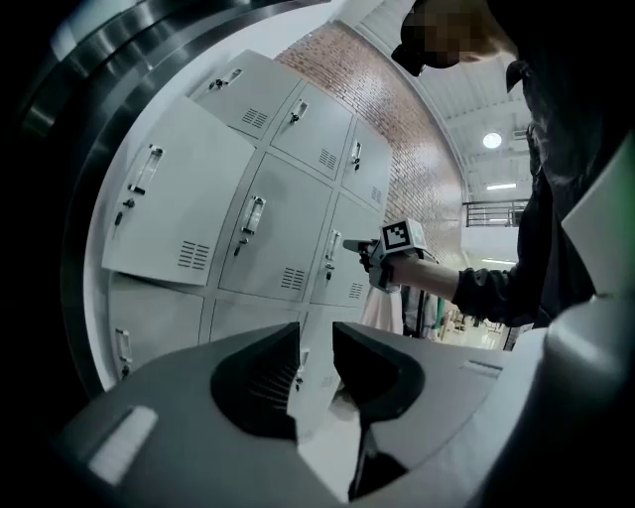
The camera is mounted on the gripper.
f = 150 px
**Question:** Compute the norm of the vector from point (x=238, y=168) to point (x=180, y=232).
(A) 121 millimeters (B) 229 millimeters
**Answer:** (B) 229 millimeters

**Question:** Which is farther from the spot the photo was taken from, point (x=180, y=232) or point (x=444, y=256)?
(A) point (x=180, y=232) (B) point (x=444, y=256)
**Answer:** (B) point (x=444, y=256)

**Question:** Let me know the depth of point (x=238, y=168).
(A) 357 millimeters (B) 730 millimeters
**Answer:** (A) 357 millimeters

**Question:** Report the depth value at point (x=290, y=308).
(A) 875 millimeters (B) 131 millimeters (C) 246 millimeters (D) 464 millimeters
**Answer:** (D) 464 millimeters

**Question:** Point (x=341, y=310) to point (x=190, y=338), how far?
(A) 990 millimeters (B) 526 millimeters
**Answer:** (B) 526 millimeters

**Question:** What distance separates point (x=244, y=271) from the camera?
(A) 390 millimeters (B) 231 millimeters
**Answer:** (A) 390 millimeters

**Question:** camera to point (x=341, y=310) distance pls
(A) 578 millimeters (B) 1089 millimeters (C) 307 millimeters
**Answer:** (A) 578 millimeters

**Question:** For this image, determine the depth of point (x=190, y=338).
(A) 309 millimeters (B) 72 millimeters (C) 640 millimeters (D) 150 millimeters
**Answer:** (A) 309 millimeters

